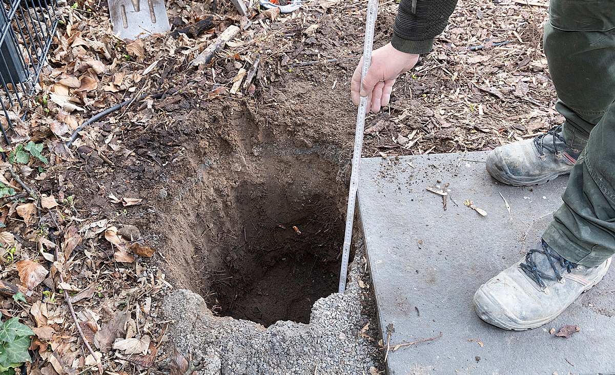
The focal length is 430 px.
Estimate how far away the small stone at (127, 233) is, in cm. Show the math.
Edges: (117, 233), (140, 233)
Actual span ≈ 12.2 cm
Span in the image = 140 - 117 = 23 px
Depth = focal length · actual span / span in the image = 430 · 12.2 / 23 = 228.1 cm
